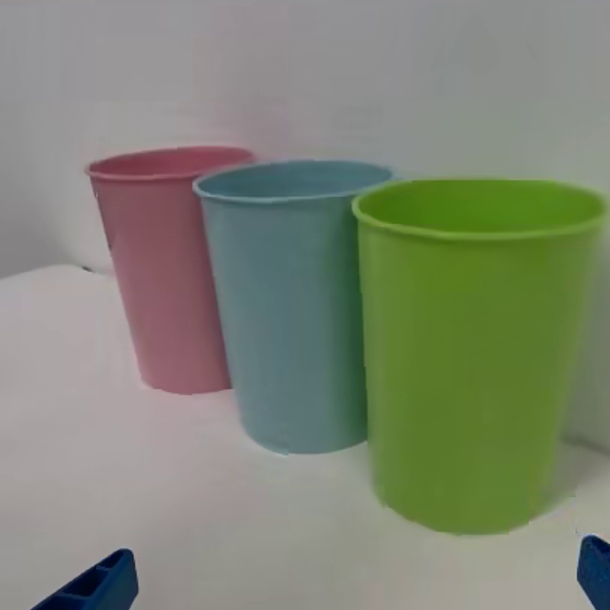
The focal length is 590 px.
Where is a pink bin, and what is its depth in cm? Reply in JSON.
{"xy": [150, 217], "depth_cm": 52.0}
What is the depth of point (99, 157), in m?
0.810
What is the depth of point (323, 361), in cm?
47.7
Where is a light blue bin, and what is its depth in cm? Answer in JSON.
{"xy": [284, 260], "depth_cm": 43.0}
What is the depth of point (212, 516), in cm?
45.8
